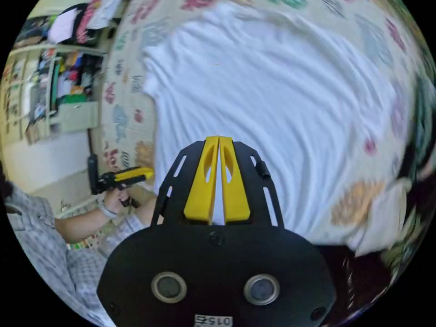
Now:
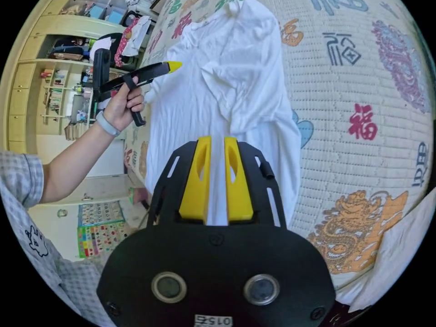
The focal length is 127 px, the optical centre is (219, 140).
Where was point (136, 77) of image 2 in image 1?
moved
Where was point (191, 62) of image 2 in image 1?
[244, 59]
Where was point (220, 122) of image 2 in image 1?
[296, 153]
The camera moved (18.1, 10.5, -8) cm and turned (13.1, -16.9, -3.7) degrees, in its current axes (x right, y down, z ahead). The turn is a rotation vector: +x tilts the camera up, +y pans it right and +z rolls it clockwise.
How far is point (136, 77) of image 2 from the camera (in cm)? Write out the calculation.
In image 1: it moved, so can't triangulate
Depth ≈ 19.5 cm
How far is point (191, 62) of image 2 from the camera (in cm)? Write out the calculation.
In image 1: (244, 59)
Lens distortion: too large to triangulate
Depth ≈ 28.2 cm
